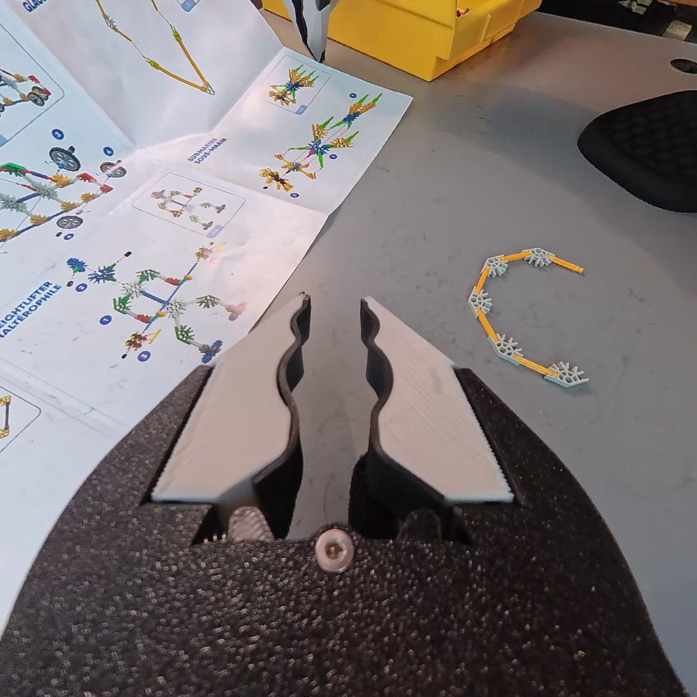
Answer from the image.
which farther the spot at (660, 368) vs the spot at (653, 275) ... spot at (653, 275)
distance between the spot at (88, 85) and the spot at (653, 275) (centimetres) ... 43
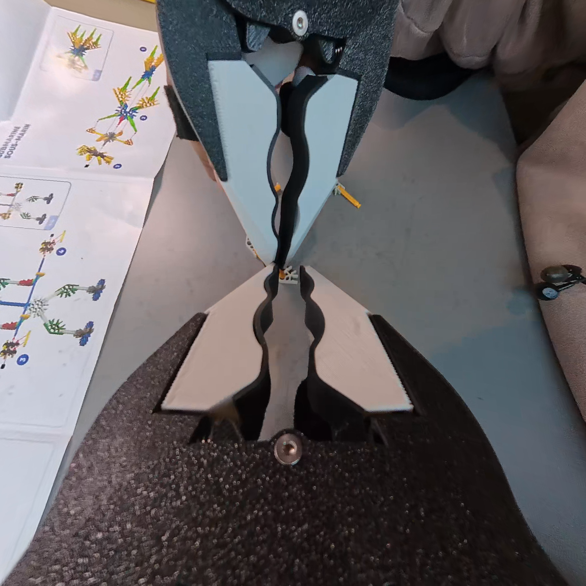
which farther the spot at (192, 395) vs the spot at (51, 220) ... spot at (51, 220)
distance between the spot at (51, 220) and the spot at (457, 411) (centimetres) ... 28
